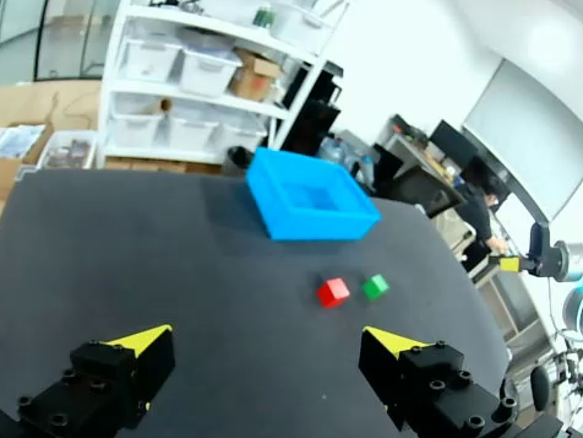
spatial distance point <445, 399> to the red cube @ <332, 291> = 31.7 centimetres
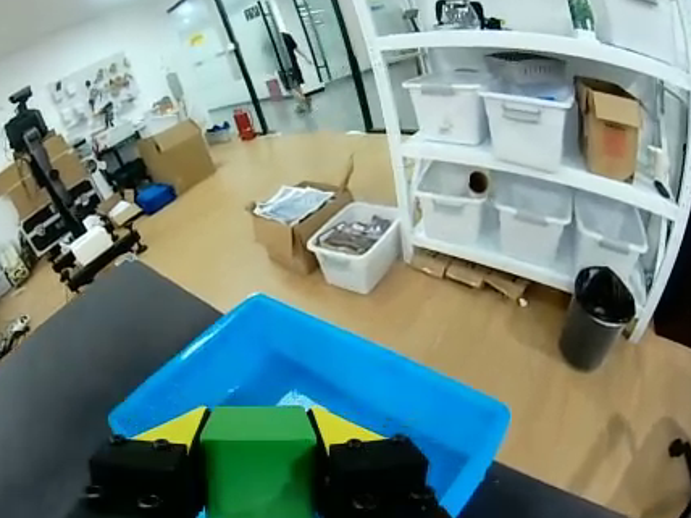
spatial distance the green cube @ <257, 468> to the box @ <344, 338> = 15.2 centimetres
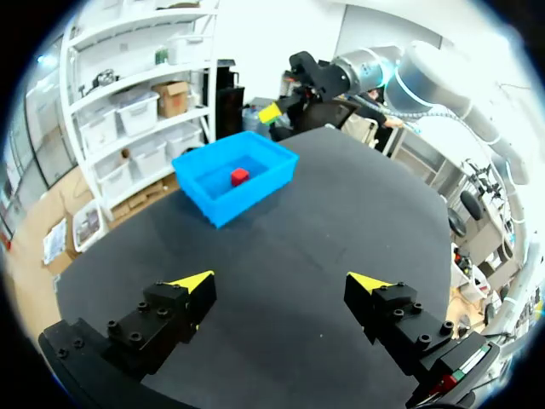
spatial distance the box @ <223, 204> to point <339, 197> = 28.1 centimetres
